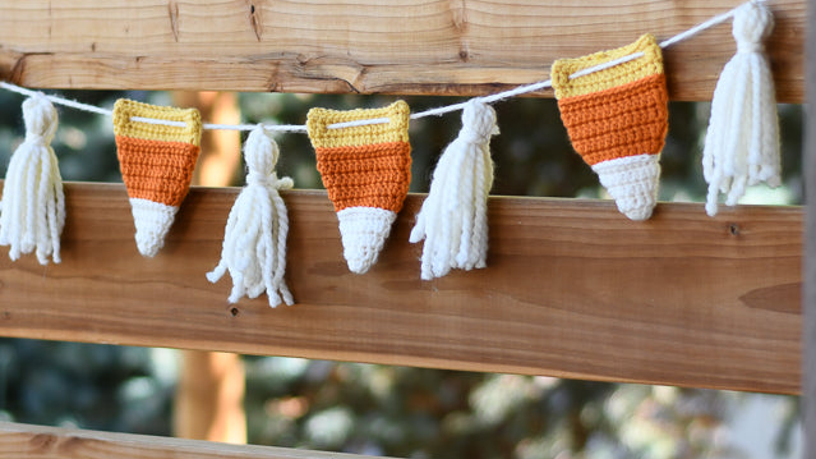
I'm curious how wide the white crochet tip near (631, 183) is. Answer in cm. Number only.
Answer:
4.5
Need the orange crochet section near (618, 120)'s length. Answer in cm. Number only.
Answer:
7.0
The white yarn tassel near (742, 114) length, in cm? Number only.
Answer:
13.6
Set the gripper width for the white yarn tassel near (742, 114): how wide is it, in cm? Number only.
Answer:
4.2
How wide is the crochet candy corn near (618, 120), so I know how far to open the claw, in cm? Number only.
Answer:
7.1
